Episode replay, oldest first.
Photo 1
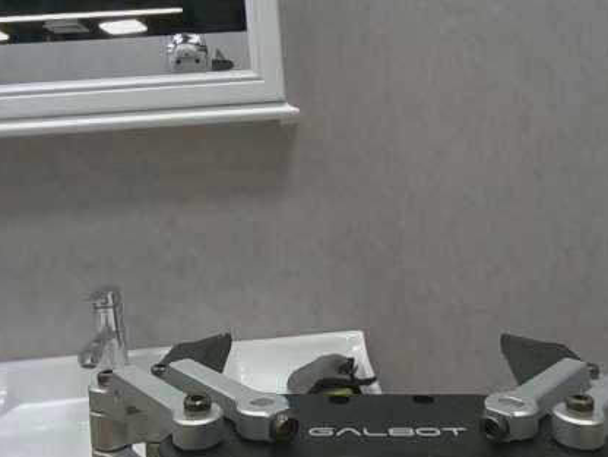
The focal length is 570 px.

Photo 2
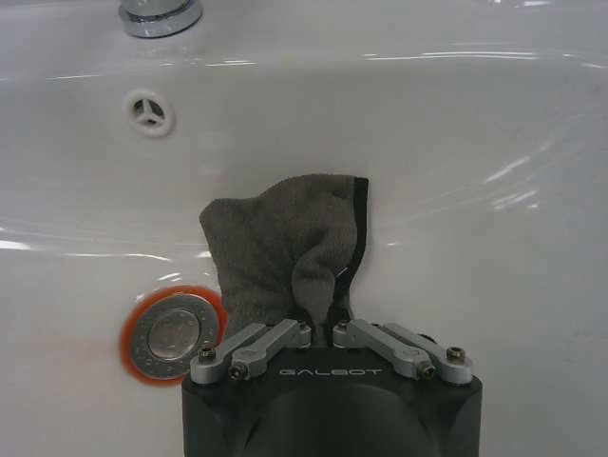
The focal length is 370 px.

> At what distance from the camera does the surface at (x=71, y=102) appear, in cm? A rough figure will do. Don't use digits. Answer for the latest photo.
twenty-three centimetres
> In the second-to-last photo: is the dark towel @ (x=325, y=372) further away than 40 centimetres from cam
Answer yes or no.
yes
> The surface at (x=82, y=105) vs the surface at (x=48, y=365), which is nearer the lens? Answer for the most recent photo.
the surface at (x=82, y=105)
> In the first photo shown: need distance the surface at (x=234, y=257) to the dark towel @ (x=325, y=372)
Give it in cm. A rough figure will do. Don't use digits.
twenty-eight centimetres
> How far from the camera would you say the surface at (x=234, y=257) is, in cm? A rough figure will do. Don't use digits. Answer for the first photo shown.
ninety-eight centimetres
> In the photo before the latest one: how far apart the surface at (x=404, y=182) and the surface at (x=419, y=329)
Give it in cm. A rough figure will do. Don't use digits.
twenty-six centimetres
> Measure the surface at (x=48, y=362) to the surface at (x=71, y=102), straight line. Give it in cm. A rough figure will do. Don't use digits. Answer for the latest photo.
nineteen centimetres
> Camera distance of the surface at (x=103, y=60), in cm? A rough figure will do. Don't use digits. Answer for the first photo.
eighty-nine centimetres
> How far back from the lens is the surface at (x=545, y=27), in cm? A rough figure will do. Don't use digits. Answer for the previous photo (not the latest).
ninety-seven centimetres
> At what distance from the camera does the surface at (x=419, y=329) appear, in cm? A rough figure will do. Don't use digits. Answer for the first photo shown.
one hundred one centimetres
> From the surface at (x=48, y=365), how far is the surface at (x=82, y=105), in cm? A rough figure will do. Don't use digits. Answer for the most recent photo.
nineteen centimetres
